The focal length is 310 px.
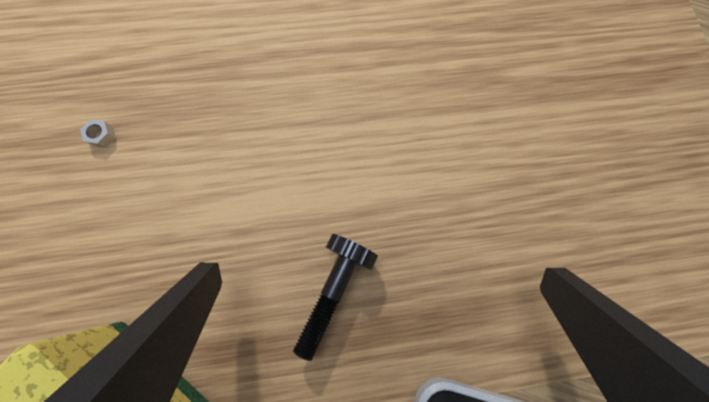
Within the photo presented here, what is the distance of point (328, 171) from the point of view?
133mm

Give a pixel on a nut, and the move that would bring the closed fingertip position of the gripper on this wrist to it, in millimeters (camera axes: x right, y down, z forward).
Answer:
[92,131], offset (-118, -53, 28)

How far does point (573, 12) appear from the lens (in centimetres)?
15.6

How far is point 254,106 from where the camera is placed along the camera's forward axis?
0.453 feet

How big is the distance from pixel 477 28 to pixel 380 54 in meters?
0.050

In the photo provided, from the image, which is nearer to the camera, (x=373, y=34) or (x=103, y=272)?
(x=103, y=272)

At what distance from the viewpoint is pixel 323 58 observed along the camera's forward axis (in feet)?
0.474

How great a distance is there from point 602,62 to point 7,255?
0.269 m

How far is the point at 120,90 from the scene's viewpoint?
0.450ft

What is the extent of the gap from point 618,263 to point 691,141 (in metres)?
0.071

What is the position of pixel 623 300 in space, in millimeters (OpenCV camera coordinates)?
(109, 40, 127)

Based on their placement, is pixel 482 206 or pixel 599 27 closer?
pixel 482 206

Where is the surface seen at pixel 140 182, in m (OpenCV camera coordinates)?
(-0.088, -0.007, 0.129)

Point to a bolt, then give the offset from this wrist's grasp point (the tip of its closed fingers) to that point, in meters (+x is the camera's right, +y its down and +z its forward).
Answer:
(332, 291), offset (-0.017, 0.008, 0.008)

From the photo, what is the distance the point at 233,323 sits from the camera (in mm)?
119

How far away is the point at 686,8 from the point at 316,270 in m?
0.225

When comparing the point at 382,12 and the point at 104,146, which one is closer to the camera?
the point at 104,146

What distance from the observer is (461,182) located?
135 mm

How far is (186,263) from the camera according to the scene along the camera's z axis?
0.123 m
